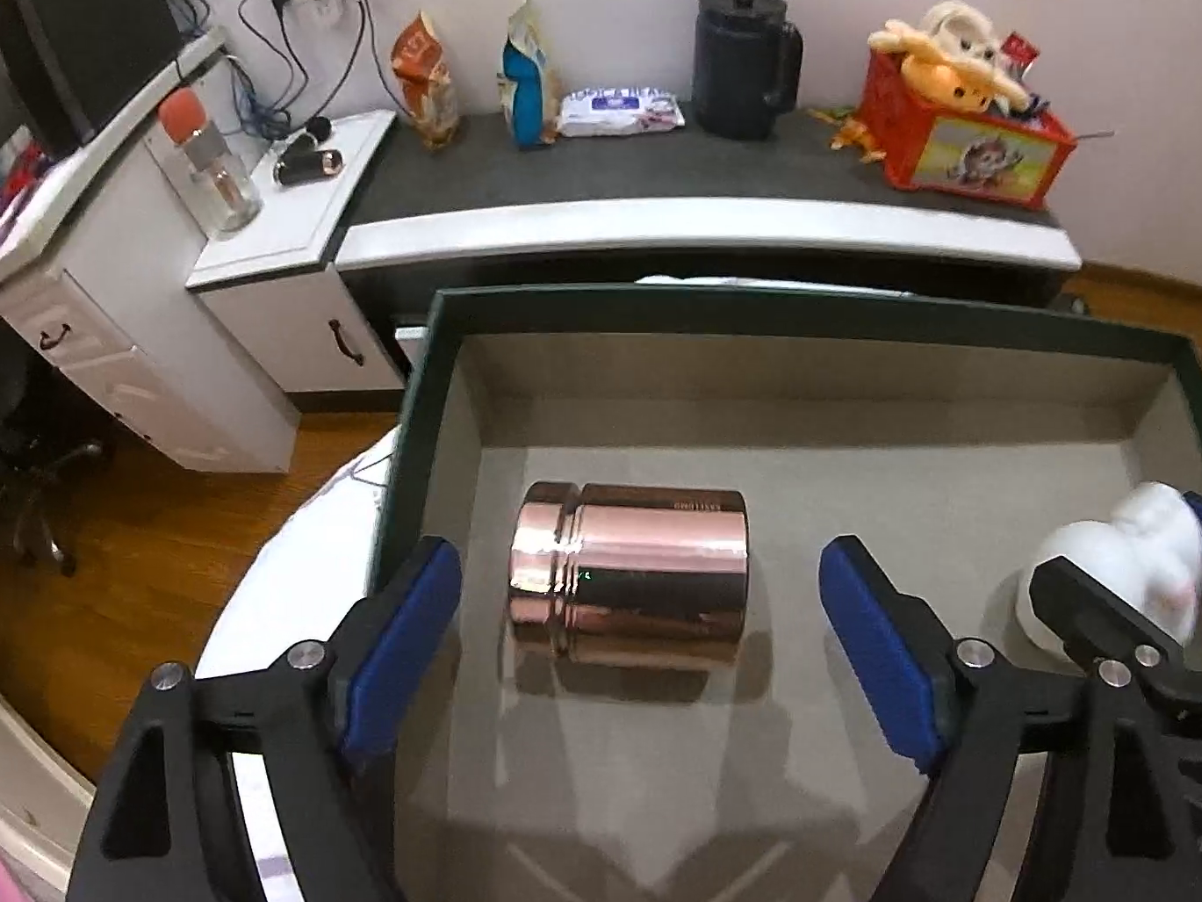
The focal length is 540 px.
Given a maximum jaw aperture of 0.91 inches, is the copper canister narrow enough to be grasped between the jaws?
no
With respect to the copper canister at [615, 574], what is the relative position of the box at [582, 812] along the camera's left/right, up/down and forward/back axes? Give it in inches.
left: 0.4 inches, then down: 3.0 inches, then back: 0.0 inches
